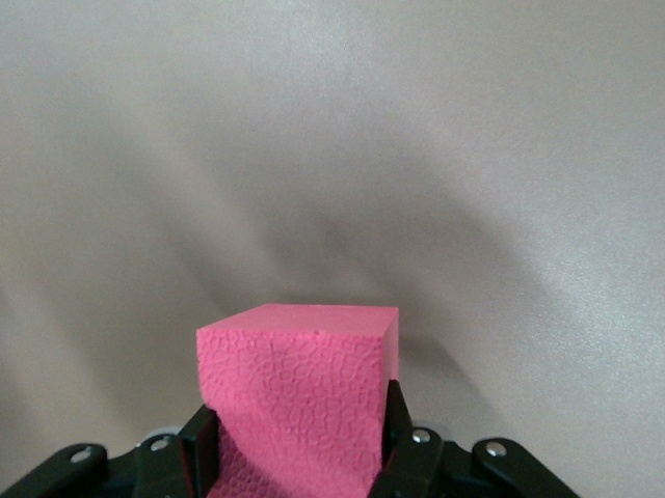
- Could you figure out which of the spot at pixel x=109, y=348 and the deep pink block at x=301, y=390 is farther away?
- The spot at pixel x=109, y=348.
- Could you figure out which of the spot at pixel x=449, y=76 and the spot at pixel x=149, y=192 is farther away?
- The spot at pixel x=149, y=192.
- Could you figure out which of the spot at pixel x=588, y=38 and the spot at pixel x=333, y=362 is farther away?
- The spot at pixel x=588, y=38.
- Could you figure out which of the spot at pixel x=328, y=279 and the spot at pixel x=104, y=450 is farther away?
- The spot at pixel x=328, y=279.
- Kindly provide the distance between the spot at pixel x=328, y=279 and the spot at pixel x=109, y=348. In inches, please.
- 6.5 inches.
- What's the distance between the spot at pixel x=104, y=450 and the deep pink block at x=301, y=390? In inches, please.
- 2.2 inches.
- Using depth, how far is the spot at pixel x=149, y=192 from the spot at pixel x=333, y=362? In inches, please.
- 7.6 inches.
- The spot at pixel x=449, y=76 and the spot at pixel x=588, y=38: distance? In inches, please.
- 2.4 inches.
